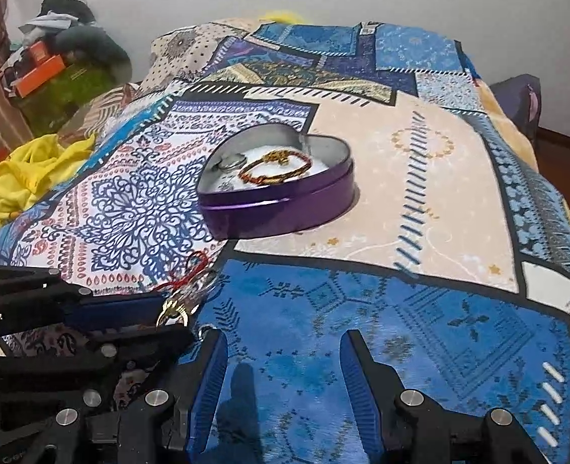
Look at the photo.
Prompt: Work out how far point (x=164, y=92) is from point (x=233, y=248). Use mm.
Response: 474 mm.

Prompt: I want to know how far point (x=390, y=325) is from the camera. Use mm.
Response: 128 mm.

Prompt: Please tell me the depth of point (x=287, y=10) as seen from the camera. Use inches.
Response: 45.7 in.

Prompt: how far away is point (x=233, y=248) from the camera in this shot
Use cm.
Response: 18.8 cm.

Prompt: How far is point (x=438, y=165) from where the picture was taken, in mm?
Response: 211 mm.

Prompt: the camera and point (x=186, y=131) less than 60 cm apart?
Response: Yes.

